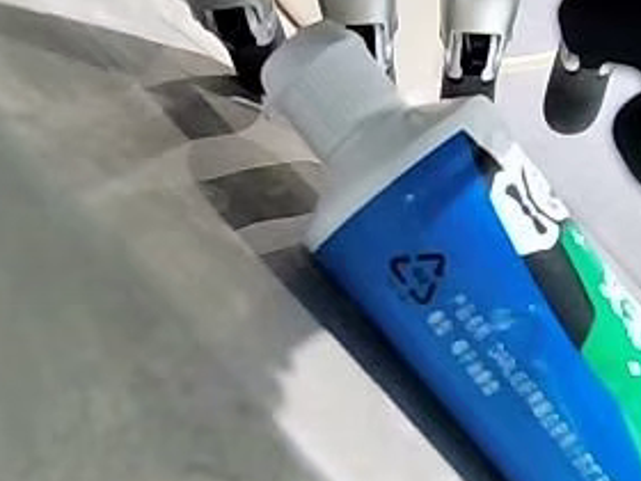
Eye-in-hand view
From the surface at (529, 358) to the surface at (255, 298) it is five centimetres.
The surface at (95, 479) and the surface at (56, 161) are five centimetres apart.
In this image, the depth of the surface at (56, 161) is roughly thirteen centimetres.
Of the surface at (463, 111) and the surface at (207, 383), the camera is farther from the surface at (463, 111).
Seen from the camera, the surface at (529, 358) lies at a depth of thirteen centimetres.
The camera's distance to the surface at (255, 298) comes out to fourteen centimetres.
